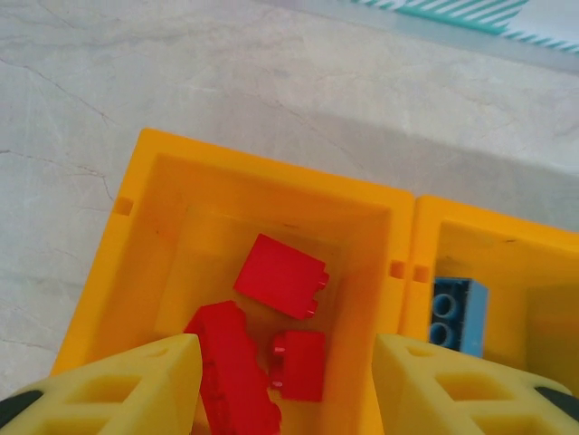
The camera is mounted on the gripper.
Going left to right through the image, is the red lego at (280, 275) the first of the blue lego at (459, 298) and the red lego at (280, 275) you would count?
yes
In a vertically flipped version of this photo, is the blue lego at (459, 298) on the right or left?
right
